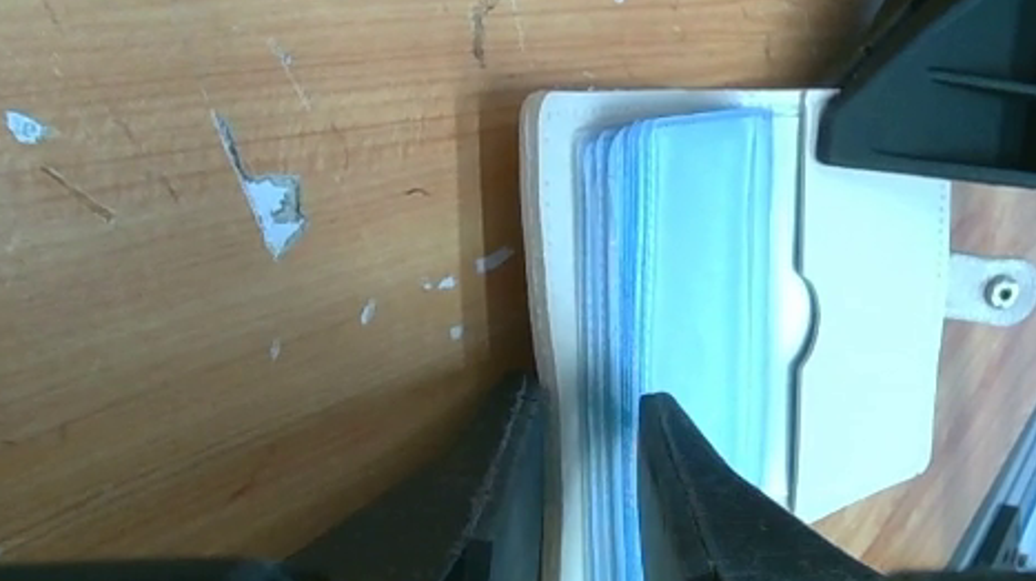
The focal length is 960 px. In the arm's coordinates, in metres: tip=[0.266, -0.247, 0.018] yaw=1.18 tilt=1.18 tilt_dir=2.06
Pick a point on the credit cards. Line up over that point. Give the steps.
Credit cards: at (682, 256)
Going straight down, the gripper lands at: (572, 402)
Gap right in the image ~ 0.028 m
Gap up in the image ~ 0.022 m
Image right, in the arm's axes = (cos(yaw), sin(yaw)) = (cos(1.18), sin(1.18)) = (0.381, 0.925)
Image up, in the arm's axes = (-sin(yaw), cos(yaw)) = (-0.925, 0.381)
Move = gap right * image right + gap up * image up = 0.028 * (0.381, 0.925) + 0.022 * (-0.925, 0.381) = (-0.010, 0.034) m
Target = tip + move = (0.266, -0.247) + (-0.010, 0.034) = (0.256, -0.213) m
Length of the move = sqrt((-0.010)**2 + 0.034**2) = 0.035 m
Lined up to begin with (within 0.02 m)? 0.035 >= 0.02, so no
